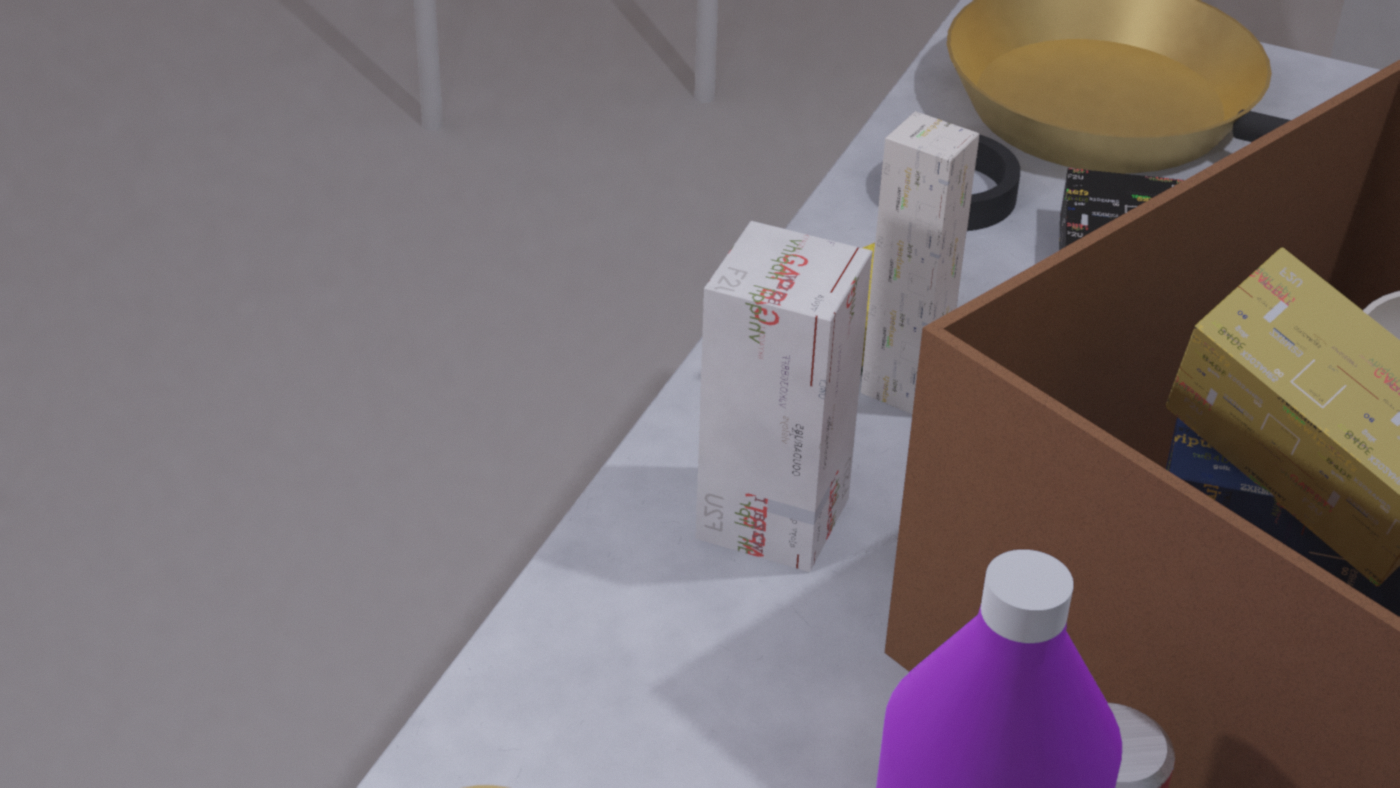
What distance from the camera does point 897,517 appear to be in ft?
3.954

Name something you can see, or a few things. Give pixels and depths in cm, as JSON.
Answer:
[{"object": "box", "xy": [916, 248], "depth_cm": 120.6}]

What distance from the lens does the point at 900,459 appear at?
4.087ft

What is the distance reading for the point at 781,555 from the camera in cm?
116.7

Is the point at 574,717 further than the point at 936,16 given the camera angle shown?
No

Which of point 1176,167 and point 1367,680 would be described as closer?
point 1367,680

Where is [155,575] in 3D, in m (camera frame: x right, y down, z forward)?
(-0.558, 0.186, 2.128)

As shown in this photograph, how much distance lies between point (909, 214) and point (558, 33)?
1905mm

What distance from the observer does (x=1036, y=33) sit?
163.6cm

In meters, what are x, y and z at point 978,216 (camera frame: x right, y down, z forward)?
(0.192, -0.122, 1.430)

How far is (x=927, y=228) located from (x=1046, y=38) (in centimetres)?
50.3

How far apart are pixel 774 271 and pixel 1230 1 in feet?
7.446

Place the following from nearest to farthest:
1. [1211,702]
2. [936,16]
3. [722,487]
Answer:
[1211,702] < [722,487] < [936,16]

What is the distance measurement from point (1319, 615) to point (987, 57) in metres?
0.825

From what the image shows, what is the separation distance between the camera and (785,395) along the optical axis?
109.6 cm

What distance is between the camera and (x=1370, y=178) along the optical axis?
123.2cm

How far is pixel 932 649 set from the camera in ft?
3.559

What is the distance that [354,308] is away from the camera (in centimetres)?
249.2
